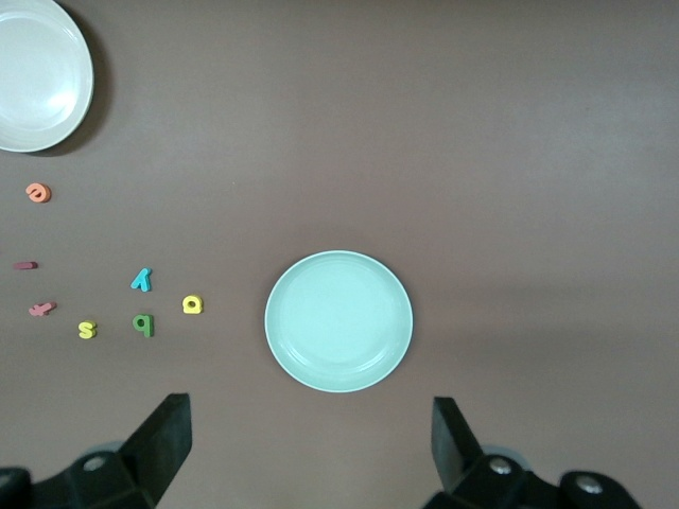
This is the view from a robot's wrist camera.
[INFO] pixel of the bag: not in view
[INFO] green plate (x, y): [337, 320]
[INFO] depth of the surface at [317, 428]: 60.2 cm
[INFO] the surface at [456, 393] camera distance: 58.8 cm
